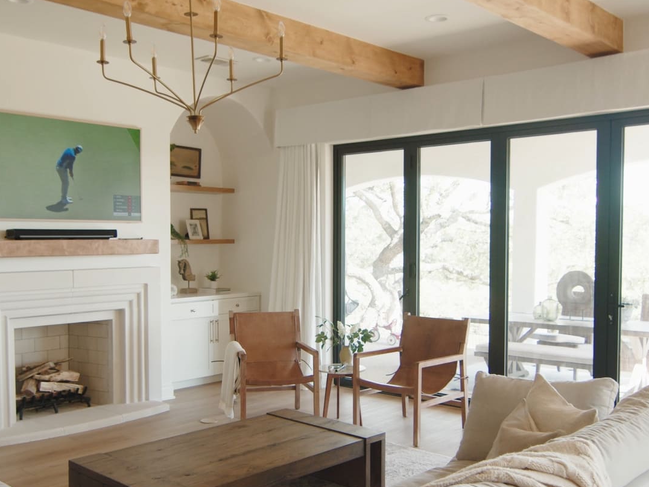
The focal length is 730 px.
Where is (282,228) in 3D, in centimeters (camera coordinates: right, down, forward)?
(-38, -13, 661)

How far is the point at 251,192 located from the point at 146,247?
1.62 m

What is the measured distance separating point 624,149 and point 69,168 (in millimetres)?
3838

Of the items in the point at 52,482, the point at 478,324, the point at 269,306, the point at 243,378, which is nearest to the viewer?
the point at 52,482

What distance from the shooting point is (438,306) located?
5976 millimetres

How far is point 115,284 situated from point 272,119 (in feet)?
7.41

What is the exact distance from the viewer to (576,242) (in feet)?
16.9

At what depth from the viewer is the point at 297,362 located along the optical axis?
17.2 feet

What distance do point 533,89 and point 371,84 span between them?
151 centimetres

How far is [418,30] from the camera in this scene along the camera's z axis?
4.98 meters

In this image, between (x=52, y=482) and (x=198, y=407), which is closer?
(x=52, y=482)

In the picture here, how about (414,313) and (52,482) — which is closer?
(52,482)

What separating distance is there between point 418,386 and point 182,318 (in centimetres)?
247

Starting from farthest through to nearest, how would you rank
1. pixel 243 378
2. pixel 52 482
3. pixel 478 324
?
pixel 478 324 → pixel 243 378 → pixel 52 482

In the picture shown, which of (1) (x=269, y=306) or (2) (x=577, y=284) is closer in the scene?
(2) (x=577, y=284)

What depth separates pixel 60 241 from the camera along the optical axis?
5.07 metres

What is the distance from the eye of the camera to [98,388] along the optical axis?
223 inches

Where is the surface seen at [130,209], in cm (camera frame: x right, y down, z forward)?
(-151, -27, 563)

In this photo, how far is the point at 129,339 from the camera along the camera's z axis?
5545mm

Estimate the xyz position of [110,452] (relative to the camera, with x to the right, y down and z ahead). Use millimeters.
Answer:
(-1013, 986, 3372)

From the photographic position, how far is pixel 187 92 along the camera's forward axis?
6073 mm

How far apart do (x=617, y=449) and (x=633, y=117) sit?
3183 mm

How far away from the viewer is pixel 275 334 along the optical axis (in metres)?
5.30
